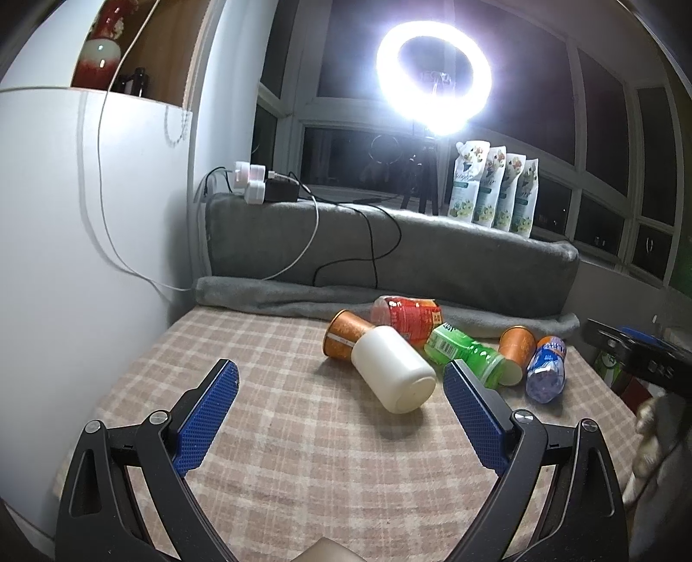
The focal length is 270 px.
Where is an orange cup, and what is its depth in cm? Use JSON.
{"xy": [347, 327], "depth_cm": 34.2}
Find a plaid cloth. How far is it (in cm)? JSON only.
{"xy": [306, 459], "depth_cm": 21.5}
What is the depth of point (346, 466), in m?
0.213
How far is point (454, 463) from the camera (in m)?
0.213
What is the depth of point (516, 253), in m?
0.442
